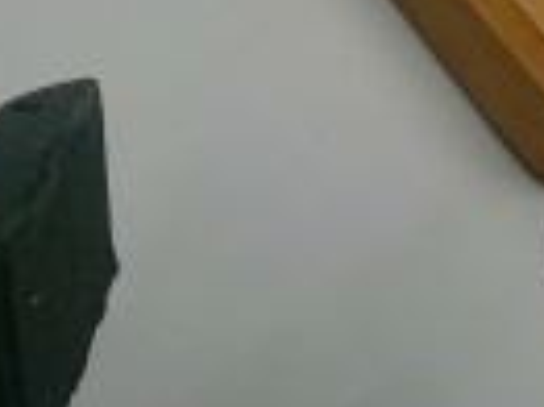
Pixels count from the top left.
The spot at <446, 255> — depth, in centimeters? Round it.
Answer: 17
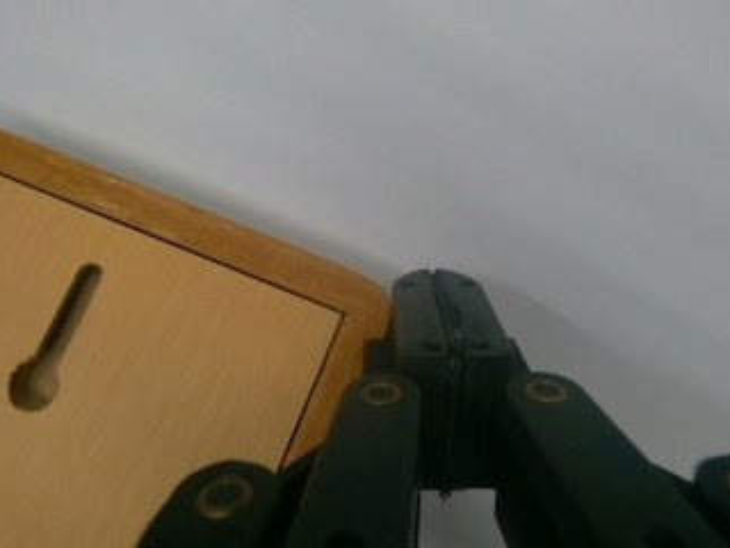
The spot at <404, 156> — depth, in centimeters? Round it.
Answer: 12
